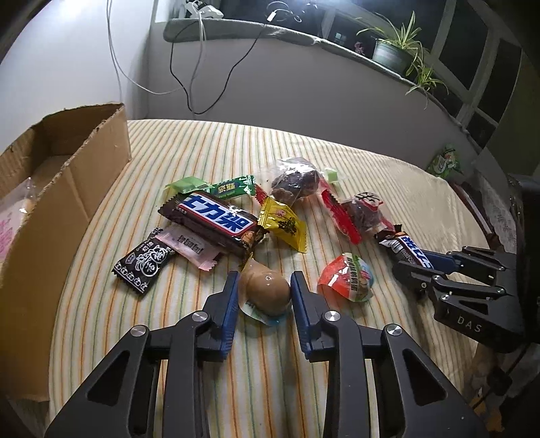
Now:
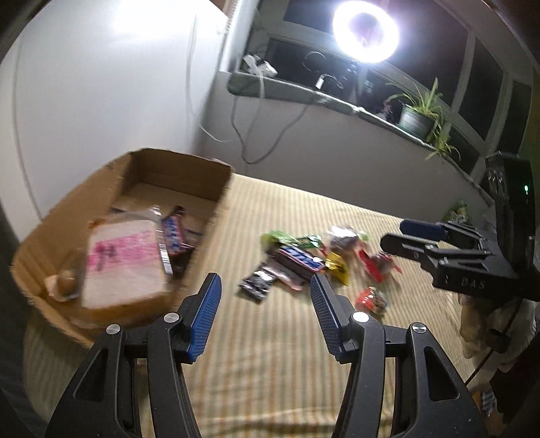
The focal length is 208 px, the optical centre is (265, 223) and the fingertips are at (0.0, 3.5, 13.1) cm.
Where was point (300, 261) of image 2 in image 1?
[209, 219]
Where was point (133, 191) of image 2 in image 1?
[38, 169]
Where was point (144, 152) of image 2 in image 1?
[45, 121]
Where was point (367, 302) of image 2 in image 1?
[338, 281]
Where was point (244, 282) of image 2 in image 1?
[120, 264]
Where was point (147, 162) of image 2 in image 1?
[50, 131]
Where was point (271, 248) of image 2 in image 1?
[167, 204]
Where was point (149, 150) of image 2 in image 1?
[48, 116]
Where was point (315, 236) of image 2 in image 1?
[246, 177]
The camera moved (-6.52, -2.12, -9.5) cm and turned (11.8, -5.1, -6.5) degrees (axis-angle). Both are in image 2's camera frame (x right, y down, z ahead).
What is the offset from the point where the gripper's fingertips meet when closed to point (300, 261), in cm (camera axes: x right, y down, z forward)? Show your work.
In image 1: (209, 219)
Lens distortion: small
Without the rotation = (209, 219) rotated by (-11.8, 5.1, 6.5) degrees = (226, 257)
Disparity in x = 226 − 300 = -74 px
Pixels from centre = 226 − 265 = -39 px
Depth = (focal length × move right − pixels from centre × move ahead) / disparity = (208 × (-6.52) − (-39) × (-9.5)) / (-74) = (-1356.16 − 370.5) / (-74) = -1726.66 / (-74) = 23.3 cm
Right of the camera = (x − centre x) × depth / focal length = (300 − 265) × 23.3 / 208 = 3.9 cm
Down from the camera = (y − centre y) × depth / focal length = (261 − 223) × 23.3 / 208 = 4.3 cm
Offset = (right, down, depth) − fingertips = (3.9, 4.3, 23.3) − (0.0, 3.5, 13.1) = (3.9, 0.8, 10.2) cm
Between the fingers? no
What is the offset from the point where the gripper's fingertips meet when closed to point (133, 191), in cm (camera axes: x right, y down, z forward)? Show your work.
In image 1: (38, 169)
Lens distortion: too large to triangulate
Depth ≈ 26.5 cm
Right of the camera ≈ -19.9 cm
Down from the camera ≈ -4.8 cm
Offset = (right, down, depth) − fingertips = (-19.9, -4.8, 26.5) − (0.0, 3.5, 13.1) = (-19.9, -8.3, 13.4) cm
Between the fingers? no
